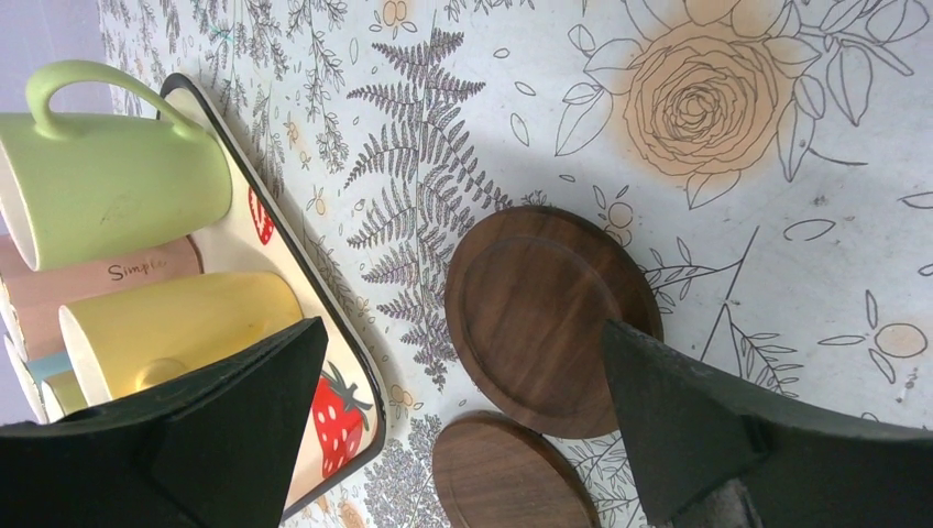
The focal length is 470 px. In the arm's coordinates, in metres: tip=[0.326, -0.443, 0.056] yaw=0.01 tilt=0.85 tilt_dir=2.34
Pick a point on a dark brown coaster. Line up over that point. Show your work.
Dark brown coaster: at (546, 279)
Where the gripper would land: (523, 297)
Offset right in the picture: about 0.009 m
Offset up in the picture: about 0.008 m
Picture right, in the arm's axes = (cos(yaw), sin(yaw)) = (cos(0.01), sin(0.01)) = (1.000, 0.010)
Picture up, in the arm's axes = (-sin(yaw), cos(yaw)) = (-0.010, 1.000)
Move = offset right * picture right + offset up * picture up = 0.009 * (1.000, 0.010) + 0.008 * (-0.010, 1.000) = (0.009, 0.008) m
Goal = tip + move = (0.326, -0.443) + (0.009, 0.008) = (0.335, -0.435) m
Length of the move = sqrt(0.009^2 + 0.008^2) = 0.012 m
Lined up before the move (within 0.02 m)? 0.012 < 0.02, so yes
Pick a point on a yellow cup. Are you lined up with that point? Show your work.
Yellow cup: at (146, 332)
Where the gripper would land: (523, 297)
Offset right in the picture: about -0.158 m
Offset up in the picture: about -0.032 m
Picture right, in the arm's axes = (cos(yaw), sin(yaw)) = (cos(0.01), sin(0.01)) = (1.000, 0.010)
Picture up, in the arm's axes = (-sin(yaw), cos(yaw)) = (-0.010, 1.000)
Move = offset right * picture right + offset up * picture up = -0.158 * (1.000, 0.010) + (-0.032) * (-0.010, 1.000) = (-0.158, -0.034) m
Goal = tip + move = (0.326, -0.443) + (-0.158, -0.034) = (0.168, -0.477) m
Length of the move = sqrt((-0.158)^2 + (-0.034)^2) = 0.162 m
Lined up (within 0.02 m)? 0.162 >= 0.02, so no
